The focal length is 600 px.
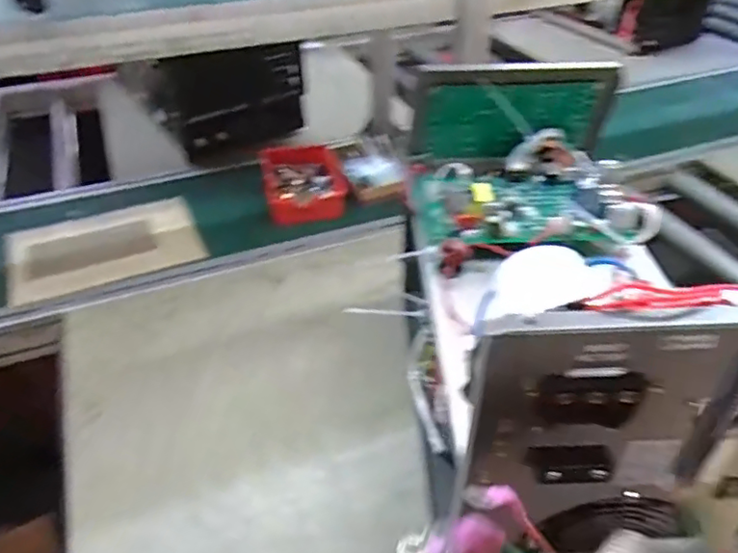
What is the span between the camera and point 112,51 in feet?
2.45

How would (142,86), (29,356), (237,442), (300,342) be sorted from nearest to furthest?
(237,442) < (300,342) < (29,356) < (142,86)

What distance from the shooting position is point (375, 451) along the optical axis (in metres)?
0.72

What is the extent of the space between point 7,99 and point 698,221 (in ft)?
5.23

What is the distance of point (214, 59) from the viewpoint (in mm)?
1181

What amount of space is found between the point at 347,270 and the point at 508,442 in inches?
25.04

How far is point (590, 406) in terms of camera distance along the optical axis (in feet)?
1.18

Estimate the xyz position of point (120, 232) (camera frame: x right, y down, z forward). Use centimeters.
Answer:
(-42.6, -7.5, 103.5)

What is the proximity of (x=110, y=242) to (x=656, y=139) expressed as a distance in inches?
50.07

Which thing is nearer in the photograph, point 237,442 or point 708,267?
point 237,442

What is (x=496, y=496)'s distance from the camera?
0.23m

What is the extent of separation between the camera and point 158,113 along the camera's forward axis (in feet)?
4.57

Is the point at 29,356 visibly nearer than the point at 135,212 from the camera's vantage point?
Yes

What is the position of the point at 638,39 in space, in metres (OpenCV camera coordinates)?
(0.810, -0.714, 1.814)

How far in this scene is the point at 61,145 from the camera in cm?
143.0

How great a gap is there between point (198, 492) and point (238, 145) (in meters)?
0.81

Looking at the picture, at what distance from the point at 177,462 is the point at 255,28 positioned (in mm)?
570

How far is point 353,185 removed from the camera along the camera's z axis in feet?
3.72

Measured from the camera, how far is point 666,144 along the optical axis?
4.890 feet

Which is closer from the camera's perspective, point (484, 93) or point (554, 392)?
point (554, 392)

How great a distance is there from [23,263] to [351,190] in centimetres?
56.6

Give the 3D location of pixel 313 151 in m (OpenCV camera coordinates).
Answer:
(-0.110, -0.248, 1.199)

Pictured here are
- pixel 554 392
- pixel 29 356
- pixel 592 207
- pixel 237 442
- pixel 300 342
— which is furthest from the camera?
pixel 29 356
